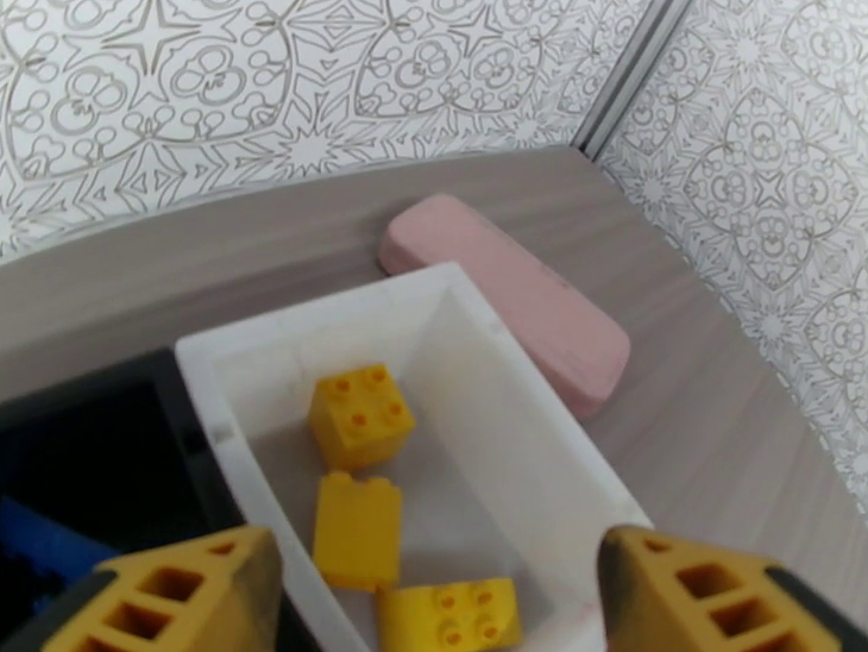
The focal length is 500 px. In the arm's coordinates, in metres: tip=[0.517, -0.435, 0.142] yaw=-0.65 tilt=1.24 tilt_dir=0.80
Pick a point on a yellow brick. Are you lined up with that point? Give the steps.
Yellow brick: pixel (354, 555)
Spot straight below the gripper: (340, 616)
Error right in the picture ≈ -0.001 m
Error up in the picture ≈ 0.021 m
Picture right, in the arm's axes = (cos(yaw), sin(yaw)) = (cos(-0.65), sin(-0.65)) = (0.796, -0.605)
Picture up, in the arm's axes = (-sin(yaw), cos(yaw)) = (0.605, 0.796)
Move = error right * picture right + error up * picture up = -0.001 * (0.796, -0.605) + 0.021 * (0.605, 0.796) = (0.012, 0.017) m
Goal = tip + move = (0.517, -0.435) + (0.012, 0.017) = (0.529, -0.418) m
Distance to move = sqrt(0.012^2 + 0.017^2) = 0.021 m
Lined up (within 0.02 m)? 0.021 >= 0.02, so no
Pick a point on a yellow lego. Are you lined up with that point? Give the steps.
Yellow lego: pixel (464, 618)
Spot straight below the gripper: (340, 616)
Error right in the picture ≈ 0.046 m
Error up in the picture ≈ 0.000 m
Picture right, in the arm's axes = (cos(yaw), sin(yaw)) = (cos(-0.65), sin(-0.65)) = (0.796, -0.605)
Picture up, in the arm's axes = (-sin(yaw), cos(yaw)) = (0.605, 0.796)
Move = error right * picture right + error up * picture up = 0.046 * (0.796, -0.605) + 0.000 * (0.605, 0.796) = (0.037, -0.028) m
Goal = tip + move = (0.517, -0.435) + (0.037, -0.028) = (0.554, -0.463) m
Distance to move = sqrt(0.037^2 + (-0.028)^2) = 0.046 m
Lined up (within 0.02 m)? 0.046 >= 0.02, so no
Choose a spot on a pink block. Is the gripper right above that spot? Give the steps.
Pink block: pixel (579, 349)
Spot straight below the gripper: (340, 616)
Error right in the picture ≈ 0.118 m
Error up in the picture ≈ 0.147 m
Picture right, in the arm's axes = (cos(yaw), sin(yaw)) = (cos(-0.65), sin(-0.65)) = (0.796, -0.605)
Picture up, in the arm's axes = (-sin(yaw), cos(yaw)) = (0.605, 0.796)
Move = error right * picture right + error up * picture up = 0.118 * (0.796, -0.605) + 0.147 * (0.605, 0.796) = (0.183, 0.046) m
Goal = tip + move = (0.517, -0.435) + (0.183, 0.046) = (0.700, -0.389) m
Distance to move = sqrt(0.183^2 + 0.046^2) = 0.189 m
Lined up (within 0.02 m)? 0.189 >= 0.02, so no
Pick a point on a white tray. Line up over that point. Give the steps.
White tray: pixel (510, 495)
Spot straight below the gripper: (340, 616)
Error right in the picture ≈ 0.068 m
Error up in the picture ≈ 0.057 m
Picture right, in the arm's axes = (cos(yaw), sin(yaw)) = (cos(-0.65), sin(-0.65)) = (0.796, -0.605)
Picture up, in the arm's axes = (-sin(yaw), cos(yaw)) = (0.605, 0.796)
Move = error right * picture right + error up * picture up = 0.068 * (0.796, -0.605) + 0.057 * (0.605, 0.796) = (0.089, 0.004) m
Goal = tip + move = (0.517, -0.435) + (0.089, 0.004) = (0.606, -0.431) m
Distance to move = sqrt(0.089^2 + 0.004^2) = 0.089 m
Lined up before the move (within 0.02 m)? 0.089 >= 0.02, so no
